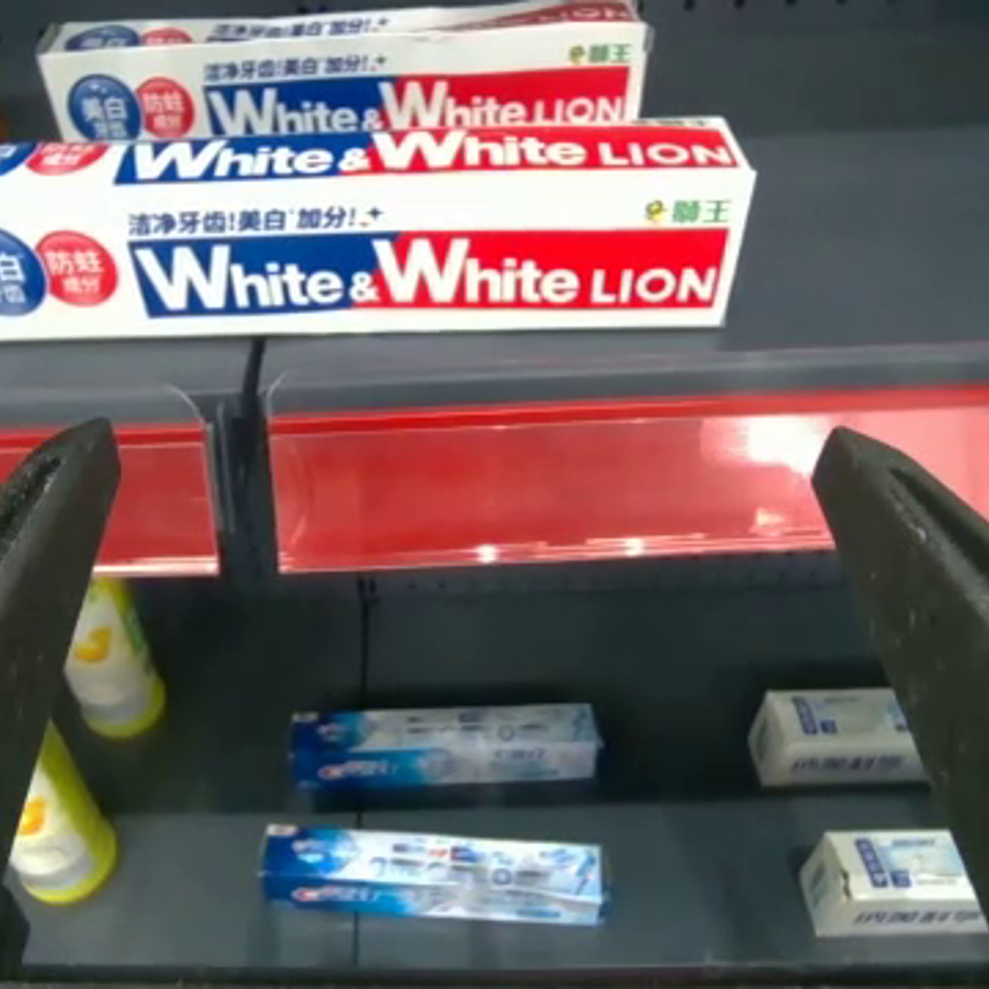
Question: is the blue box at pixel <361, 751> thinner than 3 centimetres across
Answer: No

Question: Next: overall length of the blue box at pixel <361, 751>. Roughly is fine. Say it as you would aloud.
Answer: Twenty centimetres

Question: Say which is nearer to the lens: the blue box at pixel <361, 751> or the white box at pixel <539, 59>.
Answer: The white box

